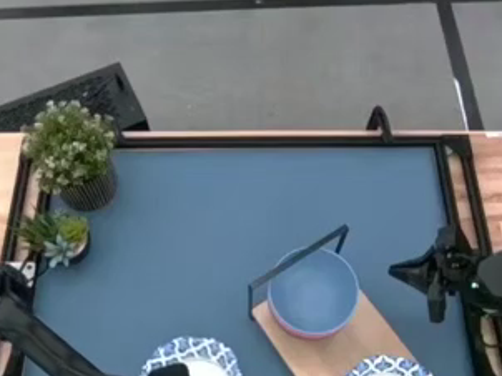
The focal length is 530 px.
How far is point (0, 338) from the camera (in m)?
0.61
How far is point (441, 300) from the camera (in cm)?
77.3
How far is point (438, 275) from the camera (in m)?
0.84
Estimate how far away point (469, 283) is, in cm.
81.1
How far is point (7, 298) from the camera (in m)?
0.62
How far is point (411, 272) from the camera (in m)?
0.86
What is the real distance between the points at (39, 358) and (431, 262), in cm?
61.1
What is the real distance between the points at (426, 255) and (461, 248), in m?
0.09
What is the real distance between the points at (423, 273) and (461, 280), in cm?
5.6
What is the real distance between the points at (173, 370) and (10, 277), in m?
0.27
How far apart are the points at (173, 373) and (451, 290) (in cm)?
45.0
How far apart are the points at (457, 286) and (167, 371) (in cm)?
46.4
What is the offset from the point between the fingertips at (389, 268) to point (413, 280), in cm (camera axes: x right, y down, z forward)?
2.9, 1.6, -3.2
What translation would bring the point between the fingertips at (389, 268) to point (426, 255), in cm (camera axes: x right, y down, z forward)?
5.2, -2.5, -2.9
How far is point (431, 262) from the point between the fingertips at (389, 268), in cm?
6.8
